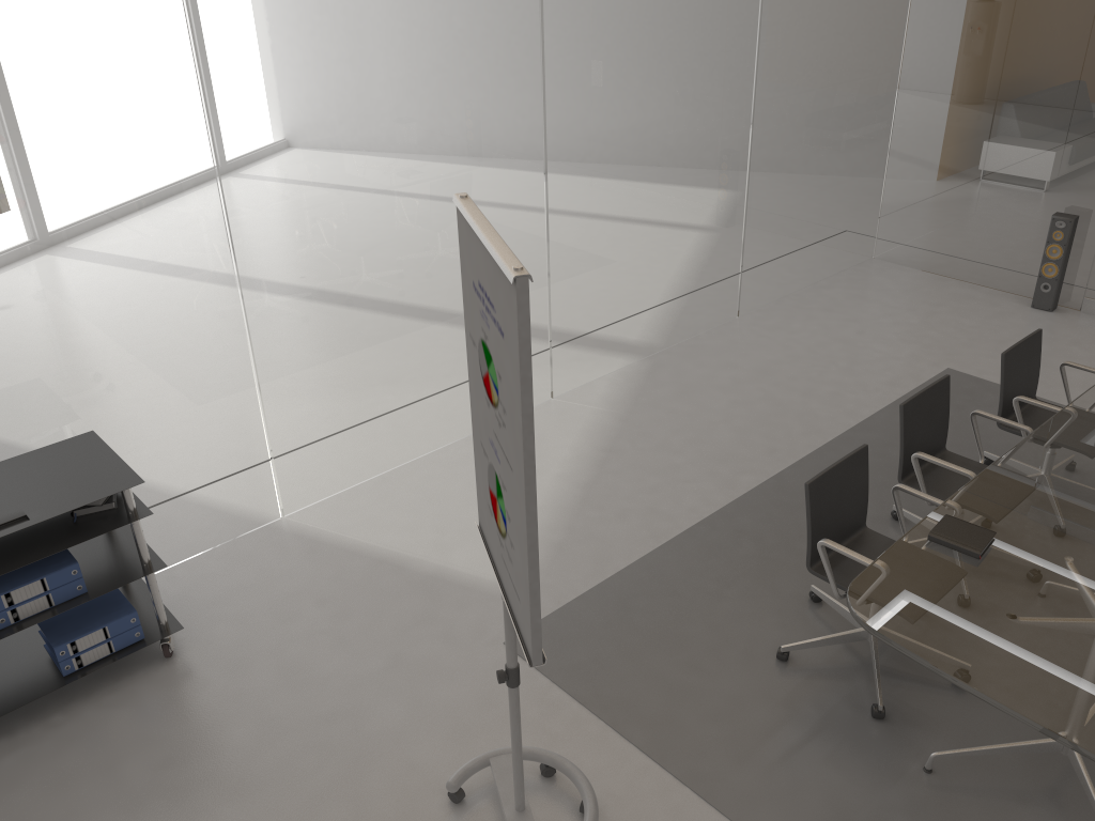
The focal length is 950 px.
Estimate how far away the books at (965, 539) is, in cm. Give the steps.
Endpoints: (935, 525), (989, 547)
Actual size: about 20.8 cm
Size in pixels = sqrt((989 - 935)^2 + (547 - 525)^2) = 58 px
Distance = focal length * actual size / size in pixels = 950 * 20.8 / 58 = 340.7 cm
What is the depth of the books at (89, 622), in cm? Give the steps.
Endpoints: (45, 646), (133, 606)
Actual size: about 38.9 cm
Size in pixels = sqrt((133 - 45)^2 + (646 - 606)^2) = 97 px
Distance = focal length * actual size / size in pixels = 950 * 38.9 / 97 = 381.0 cm
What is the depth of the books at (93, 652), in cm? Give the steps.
Endpoints: (59, 669), (143, 632)
Actual size: about 37.4 cm
Size in pixels = sqrt((143 - 59)^2 + (669 - 632)^2) = 92 px
Distance = focal length * actual size / size in pixels = 950 * 37.4 / 92 = 386.2 cm
